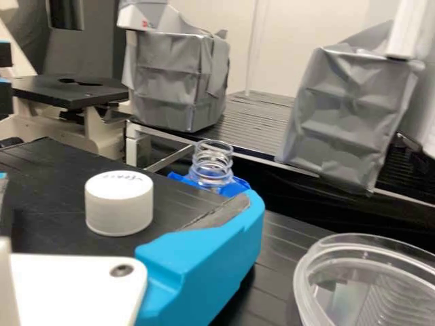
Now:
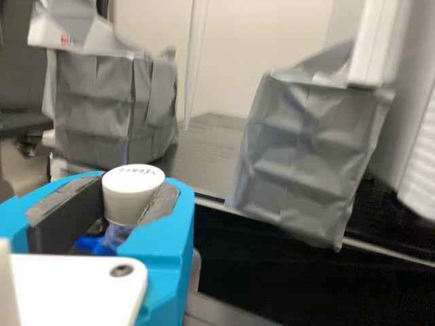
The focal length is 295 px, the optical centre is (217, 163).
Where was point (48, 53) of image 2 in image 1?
[128, 34]
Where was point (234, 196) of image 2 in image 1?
[283, 151]
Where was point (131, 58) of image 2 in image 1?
[201, 37]
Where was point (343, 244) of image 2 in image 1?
[374, 191]
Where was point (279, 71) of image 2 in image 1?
[328, 46]
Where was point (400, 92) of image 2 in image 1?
[429, 67]
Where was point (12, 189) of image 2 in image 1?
[97, 146]
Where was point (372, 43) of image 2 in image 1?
[408, 23]
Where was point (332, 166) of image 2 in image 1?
[368, 124]
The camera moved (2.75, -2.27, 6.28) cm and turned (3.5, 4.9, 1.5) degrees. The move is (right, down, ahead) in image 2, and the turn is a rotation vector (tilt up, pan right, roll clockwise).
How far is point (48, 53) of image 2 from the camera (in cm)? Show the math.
Same point in image 1: (128, 34)
Lens distortion: small
With the camera's turn undone = (128, 34) rotated by (-3.5, -4.9, -1.5) degrees = (99, 54)
Parallax in x = 99 - 48 = 51 px
Pixels from centre = 99 - 217 = -118 px
Depth = (focal length × move right - pixels from centre × move ahead) / parallax = (295 × 2.75 - (-118) × 6.28) / 51 = (811.25 - (-741.04)) / 51 = 1552.29 / 51 = 30.4 cm
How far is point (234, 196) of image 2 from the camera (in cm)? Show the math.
Same point in image 1: (283, 151)
Lens distortion: small
With the camera's turn undone = (283, 151) rotated by (-3.5, -4.9, -1.5) degrees = (257, 168)
Parallax in y = 168 - 196 = -28 px
Pixels from centre = 168 - 163 = 5 px
Depth = (focal length × move down - pixels from centre × move ahead) / parallax = (295 × (-2.27) - 5 × 6.28) / (-28) = (-669.65 - 31.4) / (-28) = -701.05 / (-28) = 25.0 cm
